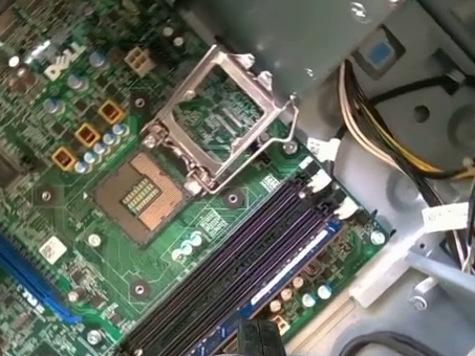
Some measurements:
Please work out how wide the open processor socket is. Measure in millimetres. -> 40 mm
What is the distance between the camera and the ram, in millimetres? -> 215 mm
